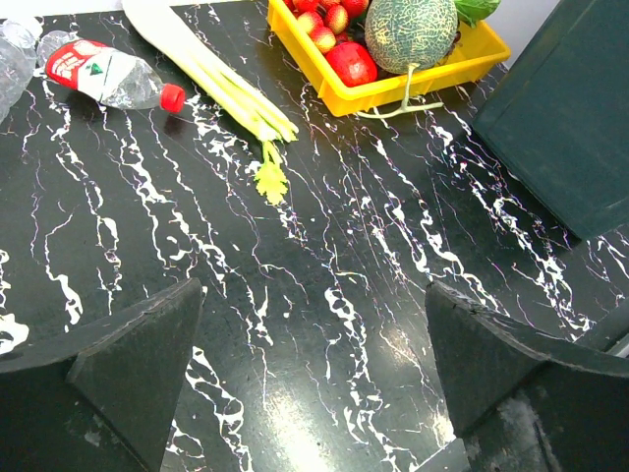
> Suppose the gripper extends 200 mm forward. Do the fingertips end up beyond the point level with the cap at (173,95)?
no
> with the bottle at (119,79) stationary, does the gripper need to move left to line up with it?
yes
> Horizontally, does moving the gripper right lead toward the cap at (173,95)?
no
